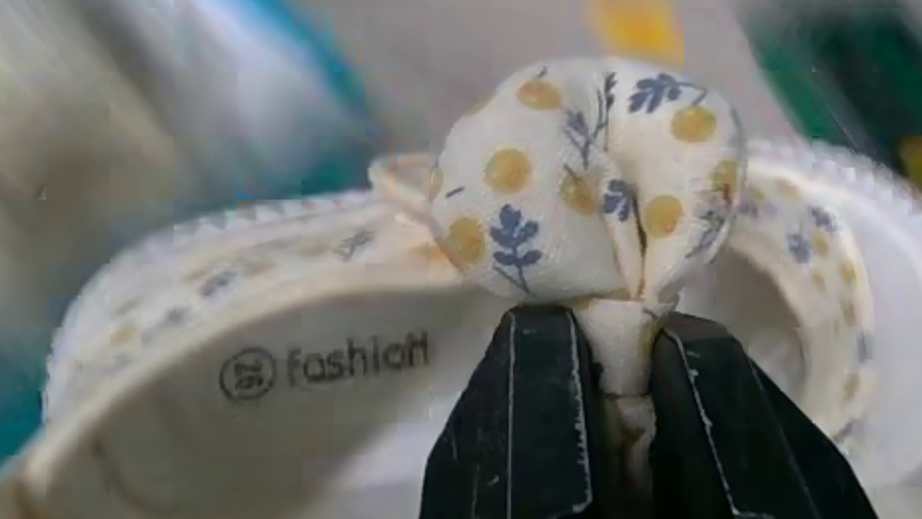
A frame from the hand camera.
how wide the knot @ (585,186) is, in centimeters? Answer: 3.7 cm, roughly.
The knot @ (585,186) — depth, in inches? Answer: About 3.7 in.
